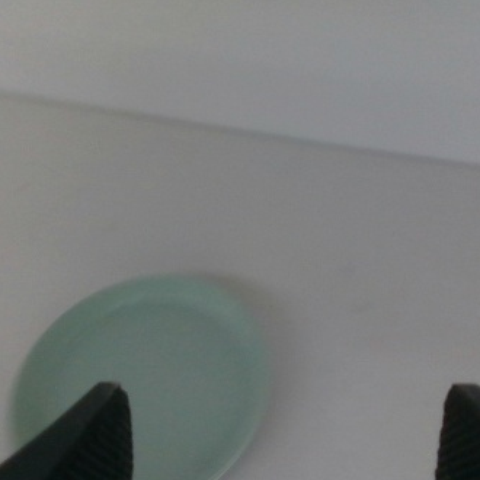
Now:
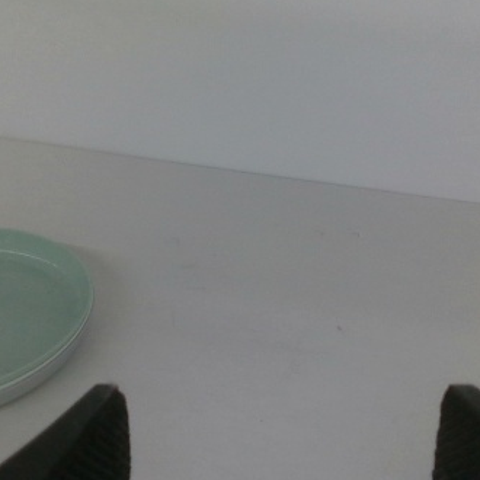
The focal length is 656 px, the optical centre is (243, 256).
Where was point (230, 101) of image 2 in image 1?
[392, 101]
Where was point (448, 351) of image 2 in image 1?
out of view
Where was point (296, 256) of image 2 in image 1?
[471, 297]
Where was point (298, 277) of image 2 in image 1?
[475, 328]
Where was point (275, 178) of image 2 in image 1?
[443, 173]
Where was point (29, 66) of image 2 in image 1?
[170, 69]
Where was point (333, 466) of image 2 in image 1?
out of view
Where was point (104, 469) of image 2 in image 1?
on the gripper
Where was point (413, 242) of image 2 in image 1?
out of view
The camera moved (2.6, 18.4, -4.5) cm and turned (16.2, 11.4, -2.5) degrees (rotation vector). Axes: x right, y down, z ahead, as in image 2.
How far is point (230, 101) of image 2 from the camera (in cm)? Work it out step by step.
In image 1: (392, 101)
Lens distortion: small
Corrected for the turn = (392, 101) rotated by (-16.2, -11.4, 2.5) degrees = (259, 295)
Parallax in y = 295 − 101 = 194 px
Pixels from centre = 295 − 256 = 39 px
Depth = (focal length × move down − pixels from centre × move ahead) ÷ parallax = (656 × 18.4 − 39 × (-4.5)) ÷ 194 = (12070.4 − (-175.5)) ÷ 194 = 12245.9 ÷ 194 = 63.1 cm
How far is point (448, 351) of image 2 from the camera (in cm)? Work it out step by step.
In image 1: out of view, so can't triangulate
Depth ≈ 46.8 cm
